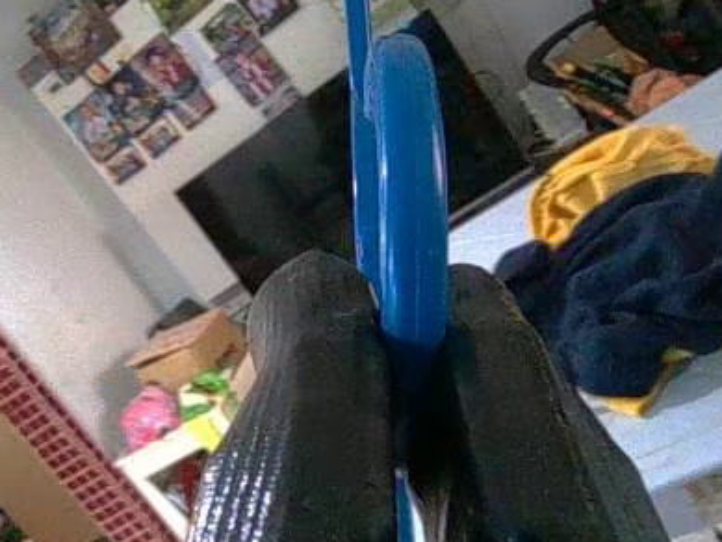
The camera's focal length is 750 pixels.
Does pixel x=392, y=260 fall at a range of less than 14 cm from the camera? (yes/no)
yes
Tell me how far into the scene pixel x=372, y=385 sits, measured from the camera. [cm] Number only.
6.9
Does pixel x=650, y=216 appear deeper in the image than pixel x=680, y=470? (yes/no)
yes
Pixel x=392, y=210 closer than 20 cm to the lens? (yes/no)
yes
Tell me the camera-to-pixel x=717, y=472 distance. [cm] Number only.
45.5
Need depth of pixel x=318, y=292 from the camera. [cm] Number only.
8.4
